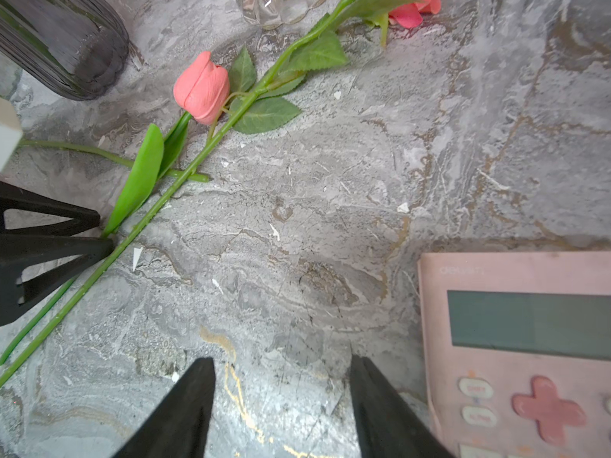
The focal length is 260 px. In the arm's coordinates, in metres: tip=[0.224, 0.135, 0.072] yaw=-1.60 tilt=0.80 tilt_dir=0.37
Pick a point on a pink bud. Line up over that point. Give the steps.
Pink bud: at (202, 88)
Going straight down, the gripper lands at: (326, 342)
Gap right in the image ≈ -0.078 m
Gap up in the image ≈ 0.162 m
Image right, in the arm's axes = (cos(yaw), sin(yaw)) = (cos(-1.60), sin(-1.60)) = (-0.029, -1.000)
Image up, in the arm's axes = (-sin(yaw), cos(yaw)) = (1.000, -0.029)
Move = gap right × image right + gap up × image up = -0.078 × (-0.029, -1.000) + 0.162 × (1.000, -0.029) = (0.164, 0.073) m
New position = tip + move = (0.224, 0.135) + (0.164, 0.073) = (0.388, 0.208) m
Distance to move = √(0.164² + 0.073²) = 0.180 m
Lined up before the move (within 0.02 m)? 0.180 ≥ 0.02, so no
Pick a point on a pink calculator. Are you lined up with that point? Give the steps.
Pink calculator: at (543, 354)
Going straight down, the gripper lands at: (326, 342)
Gap right in the image ≈ 0.096 m
Gap up in the image ≈ 0.003 m
Image right, in the arm's axes = (cos(yaw), sin(yaw)) = (cos(-1.60), sin(-1.60)) = (-0.029, -1.000)
Image up, in the arm's axes = (-sin(yaw), cos(yaw)) = (1.000, -0.029)
Move = gap right × image right + gap up × image up = 0.096 × (-0.029, -1.000) + 0.003 × (1.000, -0.029) = (0.000, -0.096) m
New position = tip + move = (0.224, 0.135) + (0.000, -0.096) = (0.224, 0.039) m
Distance to move = √(0.000² + (-0.096)²) = 0.096 m
Lined up (within 0.02 m)? 0.096 ≥ 0.02, so no
